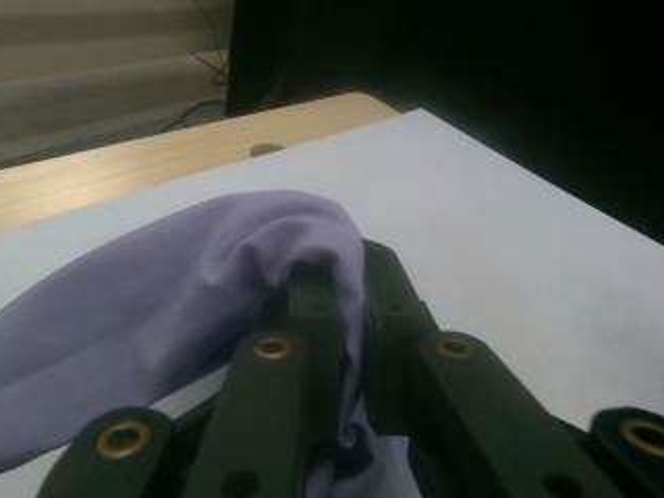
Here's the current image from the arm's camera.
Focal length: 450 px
### Next: depth of point 405,100 minus depth of point 131,357. Answer in a sentence.
From the camera, point 405,100 is more distant than point 131,357 by 47.4 in.

### Is point 405,362 nearer the camera than the fabric near 167,301 is?
Yes

### Distance between the fabric near 167,301 and point 169,34 please
Answer in a sentence.
The distance separating the fabric near 167,301 and point 169,34 is roughly 62.7 in.

